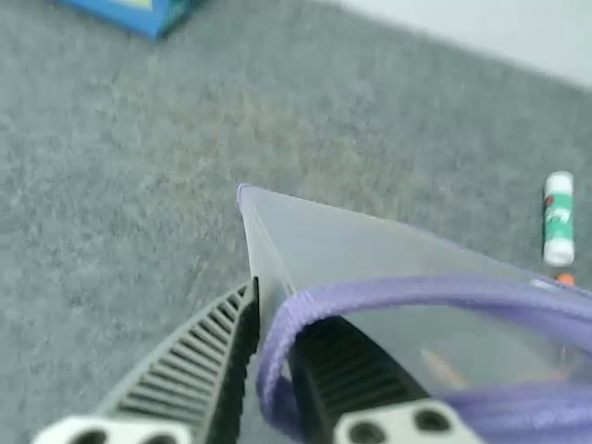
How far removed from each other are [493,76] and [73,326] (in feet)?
1.467

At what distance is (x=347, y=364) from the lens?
93mm

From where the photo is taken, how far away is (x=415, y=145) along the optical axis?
0.375m

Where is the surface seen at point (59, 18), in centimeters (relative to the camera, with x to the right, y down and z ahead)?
(-22.1, -19.1, 39.2)

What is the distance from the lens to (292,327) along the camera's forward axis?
103mm

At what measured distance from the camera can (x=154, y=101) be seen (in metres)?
0.358

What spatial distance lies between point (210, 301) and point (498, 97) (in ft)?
1.145

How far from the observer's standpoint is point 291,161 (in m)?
0.347

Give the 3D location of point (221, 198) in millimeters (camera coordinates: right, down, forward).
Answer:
(-56, -18, 320)

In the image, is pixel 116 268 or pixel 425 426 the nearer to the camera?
pixel 425 426

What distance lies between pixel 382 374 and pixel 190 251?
0.226 m

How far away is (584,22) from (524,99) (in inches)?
3.44

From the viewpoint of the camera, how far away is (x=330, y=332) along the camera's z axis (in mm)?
106

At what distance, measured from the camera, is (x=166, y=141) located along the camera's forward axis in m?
0.339

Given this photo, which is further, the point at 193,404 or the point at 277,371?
the point at 277,371

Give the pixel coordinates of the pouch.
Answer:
[370, 260]

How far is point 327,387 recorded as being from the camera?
0.286 feet

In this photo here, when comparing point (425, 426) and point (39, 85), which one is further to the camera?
point (39, 85)
